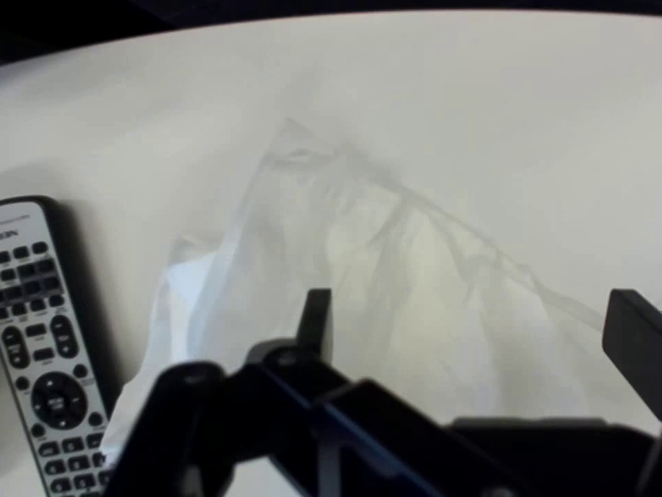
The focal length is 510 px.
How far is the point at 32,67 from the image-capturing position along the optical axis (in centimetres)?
26.3

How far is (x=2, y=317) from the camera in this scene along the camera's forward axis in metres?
0.258

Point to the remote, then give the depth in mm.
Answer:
(43, 348), 257 mm

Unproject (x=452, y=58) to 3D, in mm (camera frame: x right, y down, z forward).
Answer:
(55, -86, 224)

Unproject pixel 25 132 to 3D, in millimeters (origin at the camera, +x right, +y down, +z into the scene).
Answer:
(-153, -58, 269)

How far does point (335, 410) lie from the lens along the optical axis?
0.091 metres

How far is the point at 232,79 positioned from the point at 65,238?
11.6 centimetres

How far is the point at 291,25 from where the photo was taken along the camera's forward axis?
0.236 meters

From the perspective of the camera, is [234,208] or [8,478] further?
[8,478]

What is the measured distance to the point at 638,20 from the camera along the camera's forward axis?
0.208 meters

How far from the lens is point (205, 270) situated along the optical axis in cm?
25.5

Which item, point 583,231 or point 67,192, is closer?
point 583,231

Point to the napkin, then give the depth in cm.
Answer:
[402,290], 23.5 cm

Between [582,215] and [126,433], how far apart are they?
0.791 feet

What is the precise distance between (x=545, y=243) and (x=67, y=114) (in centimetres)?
24.1

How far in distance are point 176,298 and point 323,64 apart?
13.4 cm

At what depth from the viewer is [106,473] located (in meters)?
0.262

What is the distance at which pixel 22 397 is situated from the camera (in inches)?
10.34

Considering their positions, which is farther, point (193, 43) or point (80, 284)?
point (80, 284)
